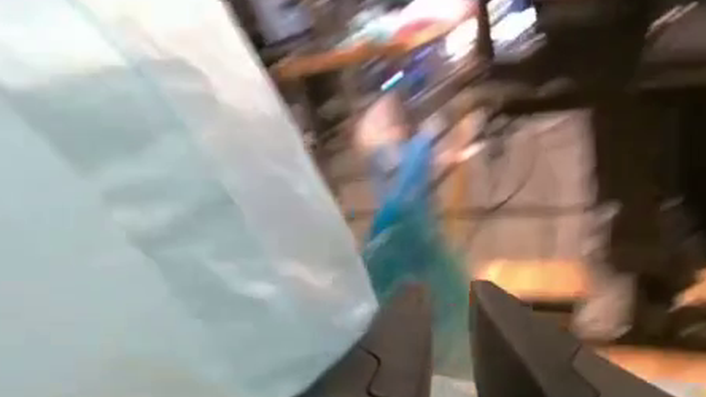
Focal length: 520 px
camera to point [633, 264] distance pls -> 475 millimetres.
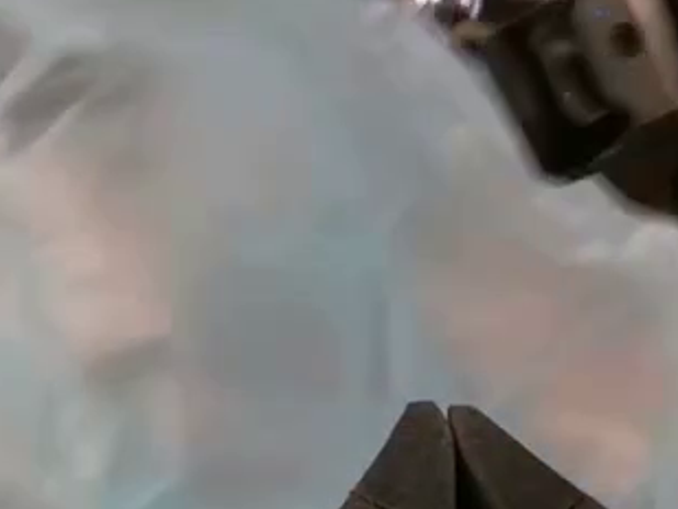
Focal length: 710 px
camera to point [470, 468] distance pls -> 80 millimetres.
